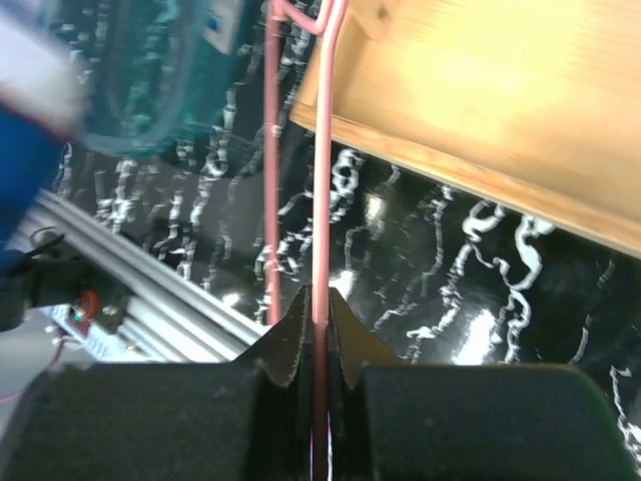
Taking depth into account, point [280, 361] and point [229, 54] are 407 mm apart.
Seen from the camera, point [221, 244] lies at a depth of 437 mm.
The 3D distance between point [318, 338] and point [221, 244] comes to 360 mm.
Of point [461, 80] and point [229, 54], the more remote from the camera is point [229, 54].
Point [246, 243] sits deeper in the scene than point [422, 198], by 82 mm.
